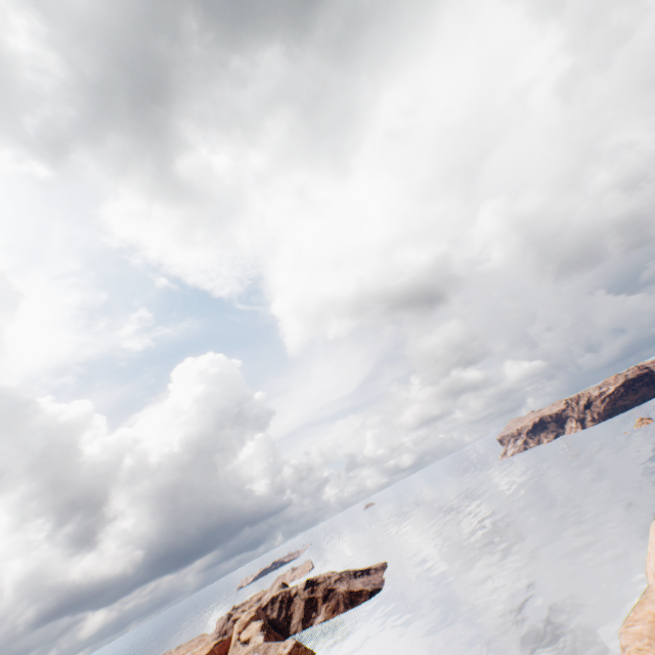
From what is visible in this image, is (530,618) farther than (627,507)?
No

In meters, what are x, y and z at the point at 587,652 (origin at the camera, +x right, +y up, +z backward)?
(30.02, -37.46, -37.75)

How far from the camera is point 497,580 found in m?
63.2

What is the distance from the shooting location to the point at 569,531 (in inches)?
2665

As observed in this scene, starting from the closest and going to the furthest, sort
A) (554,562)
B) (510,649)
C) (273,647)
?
(510,649) < (554,562) < (273,647)

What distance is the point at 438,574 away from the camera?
262 ft

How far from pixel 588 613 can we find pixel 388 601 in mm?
50308

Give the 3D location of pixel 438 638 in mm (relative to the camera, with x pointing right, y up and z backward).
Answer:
(18627, -52105, -54938)

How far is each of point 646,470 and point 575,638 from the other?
5853 centimetres

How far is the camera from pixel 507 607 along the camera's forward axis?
5356 centimetres

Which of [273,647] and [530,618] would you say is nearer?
[530,618]

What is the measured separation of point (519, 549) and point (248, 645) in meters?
63.3

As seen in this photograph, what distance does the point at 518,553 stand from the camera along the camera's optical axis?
69.9 meters

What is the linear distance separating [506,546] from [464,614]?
25570mm

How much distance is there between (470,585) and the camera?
6669 centimetres

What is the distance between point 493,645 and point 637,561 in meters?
24.6

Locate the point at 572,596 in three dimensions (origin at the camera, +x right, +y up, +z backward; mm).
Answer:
(36112, -39580, -48250)

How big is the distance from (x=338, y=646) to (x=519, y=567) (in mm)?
41668

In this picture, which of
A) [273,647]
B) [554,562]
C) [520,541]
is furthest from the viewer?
[520,541]

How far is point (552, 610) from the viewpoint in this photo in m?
47.5

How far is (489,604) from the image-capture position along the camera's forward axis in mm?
56938

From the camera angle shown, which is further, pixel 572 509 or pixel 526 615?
pixel 572 509

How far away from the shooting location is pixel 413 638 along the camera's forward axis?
58.7 meters
